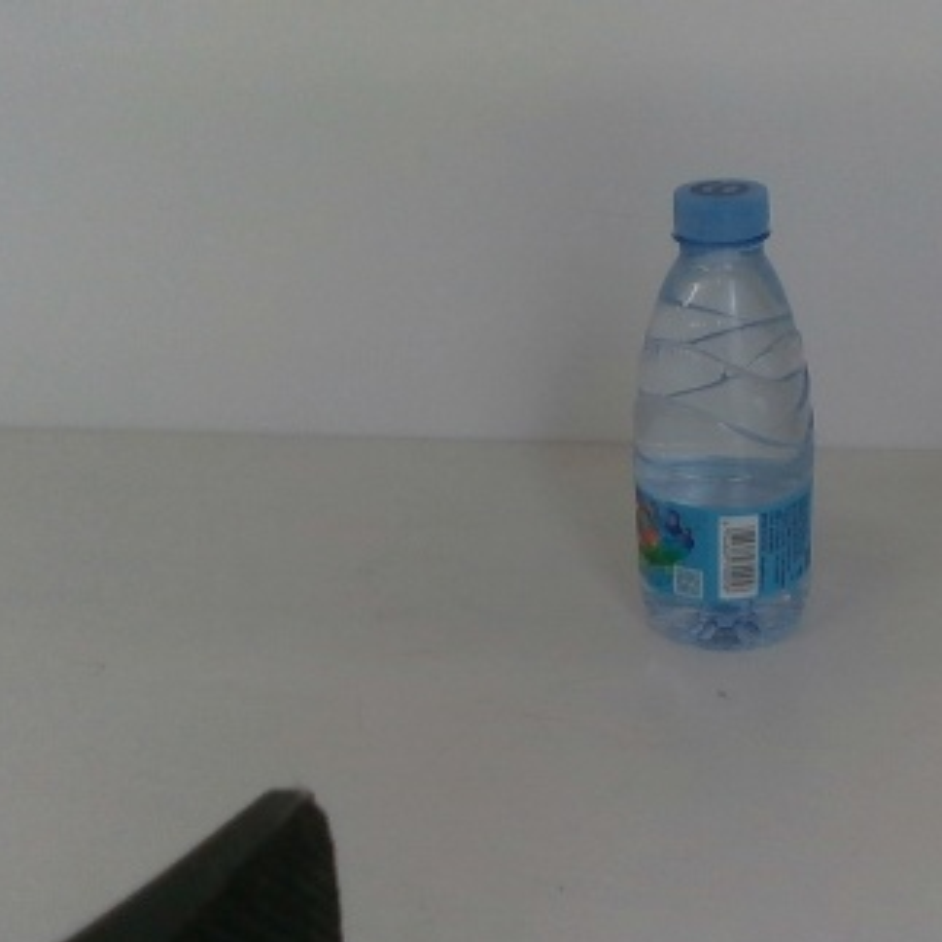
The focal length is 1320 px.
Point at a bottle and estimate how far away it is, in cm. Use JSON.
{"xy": [718, 406], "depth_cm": 45.2}
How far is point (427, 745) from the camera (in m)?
0.446
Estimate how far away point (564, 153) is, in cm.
60.4
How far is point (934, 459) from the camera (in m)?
0.650
